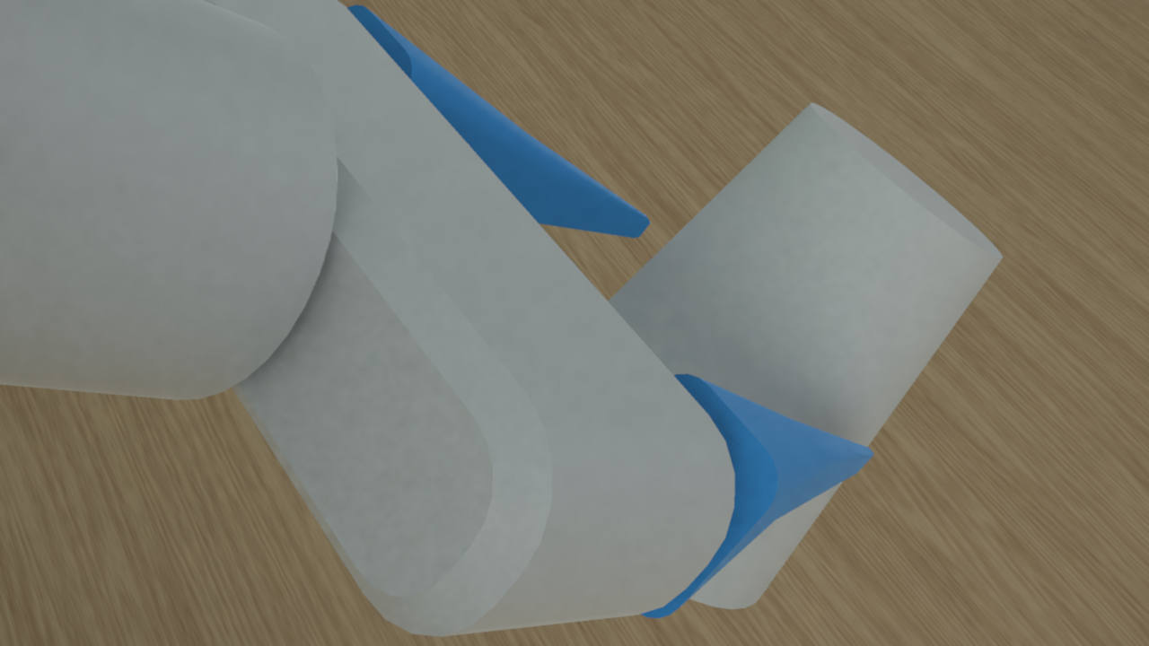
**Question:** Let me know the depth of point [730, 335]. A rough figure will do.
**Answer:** about 0.30 m

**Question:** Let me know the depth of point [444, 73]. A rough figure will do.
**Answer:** about 0.27 m

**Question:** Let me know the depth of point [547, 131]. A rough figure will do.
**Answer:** about 2.14 m

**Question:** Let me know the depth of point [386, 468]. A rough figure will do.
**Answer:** about 0.16 m

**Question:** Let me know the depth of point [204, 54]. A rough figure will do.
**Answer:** about 0.16 m

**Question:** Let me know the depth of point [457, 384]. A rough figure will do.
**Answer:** about 0.16 m

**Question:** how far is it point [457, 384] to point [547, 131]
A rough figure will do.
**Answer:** about 2.01 m

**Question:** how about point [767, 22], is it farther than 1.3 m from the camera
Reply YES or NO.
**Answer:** YES

